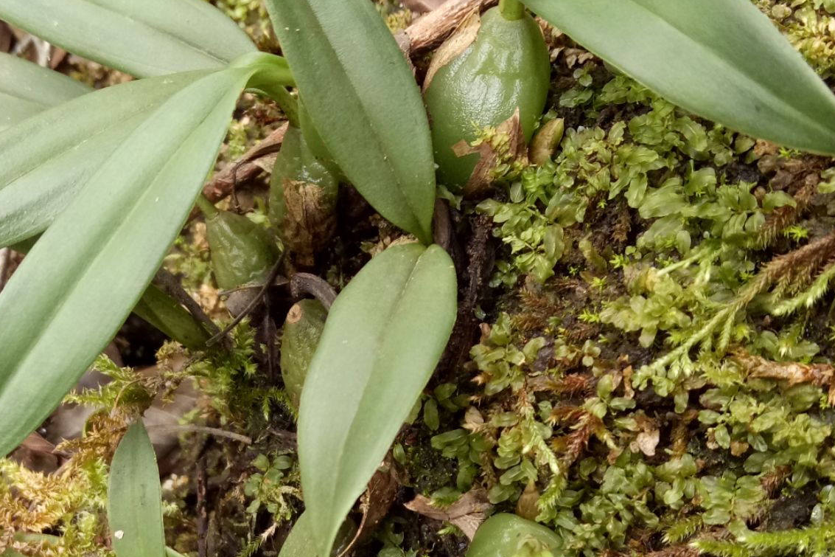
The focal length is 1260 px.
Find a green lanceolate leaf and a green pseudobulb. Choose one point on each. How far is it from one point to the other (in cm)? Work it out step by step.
Green lanceolate leaf: at (80, 281), depth ≈ 21.4 cm
Green pseudobulb: at (484, 85), depth ≈ 24.3 cm
Gap in the image plane ≈ 8.3 cm
Depth gap = 24.3 − 21.4 = 2.9 cm
Straight-line distance = √(gap in the image plane² + depth gap²) = √(8.3² + 2.9²) = 8.8 cm
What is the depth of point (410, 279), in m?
0.230
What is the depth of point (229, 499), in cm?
29.5
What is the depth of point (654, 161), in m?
0.237
